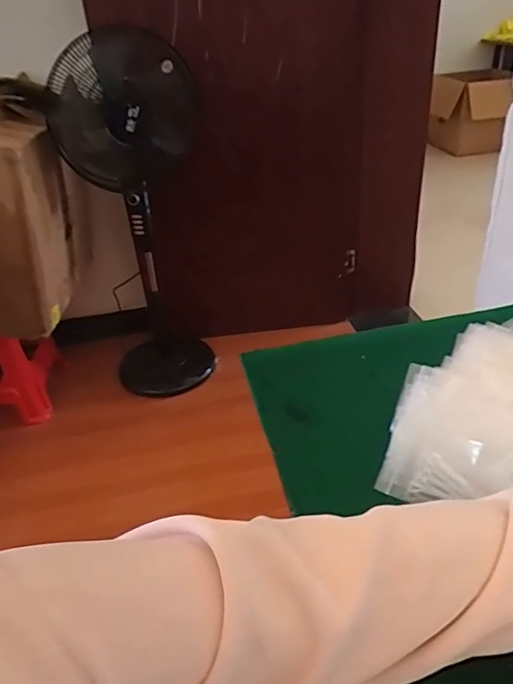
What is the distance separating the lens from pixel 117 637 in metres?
0.243

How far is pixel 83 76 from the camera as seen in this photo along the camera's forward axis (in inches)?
47.45

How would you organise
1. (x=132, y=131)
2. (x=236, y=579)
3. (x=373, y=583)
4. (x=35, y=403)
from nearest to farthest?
1. (x=236, y=579)
2. (x=373, y=583)
3. (x=132, y=131)
4. (x=35, y=403)

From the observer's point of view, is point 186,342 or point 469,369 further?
point 186,342

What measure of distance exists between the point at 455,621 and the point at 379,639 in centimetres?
5.6

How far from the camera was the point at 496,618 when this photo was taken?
1.067ft

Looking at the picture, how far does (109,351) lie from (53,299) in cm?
56.9

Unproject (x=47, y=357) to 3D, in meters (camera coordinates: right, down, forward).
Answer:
(-0.773, 0.056, 1.943)

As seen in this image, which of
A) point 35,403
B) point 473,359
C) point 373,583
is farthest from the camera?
point 35,403

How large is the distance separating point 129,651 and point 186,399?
1611mm

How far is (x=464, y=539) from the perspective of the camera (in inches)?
13.32

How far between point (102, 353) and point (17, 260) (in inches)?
28.88

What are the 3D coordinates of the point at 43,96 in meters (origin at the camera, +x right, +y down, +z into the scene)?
(-0.571, -0.659, 1.407)

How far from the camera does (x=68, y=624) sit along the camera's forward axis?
0.237 metres

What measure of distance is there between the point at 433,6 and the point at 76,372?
1.663 meters

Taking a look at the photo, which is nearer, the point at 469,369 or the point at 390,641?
the point at 390,641

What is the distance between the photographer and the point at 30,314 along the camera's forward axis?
1410 mm

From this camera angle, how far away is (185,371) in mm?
1859

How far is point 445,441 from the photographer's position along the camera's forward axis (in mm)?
515

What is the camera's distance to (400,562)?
1.047 ft

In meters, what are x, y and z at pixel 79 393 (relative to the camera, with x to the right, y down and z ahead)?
(-0.618, 0.178, 1.831)

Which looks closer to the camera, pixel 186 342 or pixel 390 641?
pixel 390 641

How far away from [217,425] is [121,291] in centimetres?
60.2
